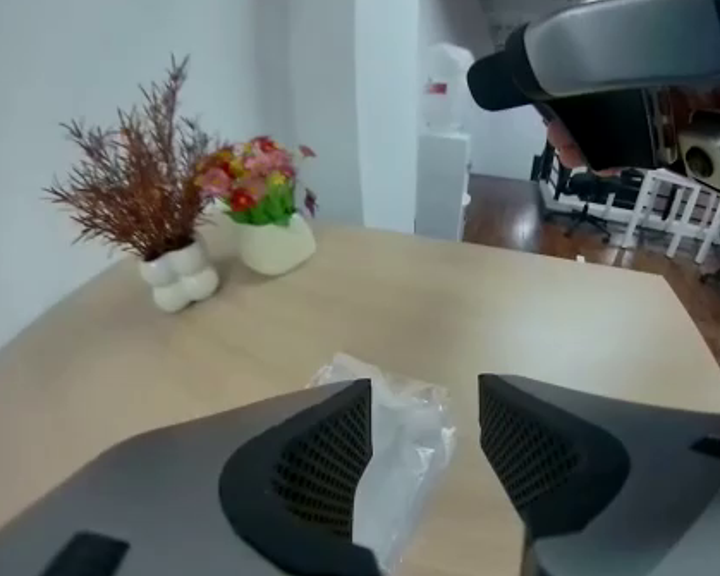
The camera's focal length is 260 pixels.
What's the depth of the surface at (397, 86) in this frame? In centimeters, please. From the viewpoint of this photo, the surface at (397, 86) is 84.6cm away.
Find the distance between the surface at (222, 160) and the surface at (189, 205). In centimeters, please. The distance separating the surface at (222, 160) and the surface at (189, 205) is roughly 7.0cm.
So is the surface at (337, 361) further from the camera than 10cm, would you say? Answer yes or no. Yes
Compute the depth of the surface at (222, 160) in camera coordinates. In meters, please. The surface at (222, 160) sits 0.290m from the camera.
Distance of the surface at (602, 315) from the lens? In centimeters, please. In this image, the depth of the surface at (602, 315) is roughly 23.5cm.
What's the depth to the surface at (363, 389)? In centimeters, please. Measured from the camera, the surface at (363, 389) is 10.2cm away.
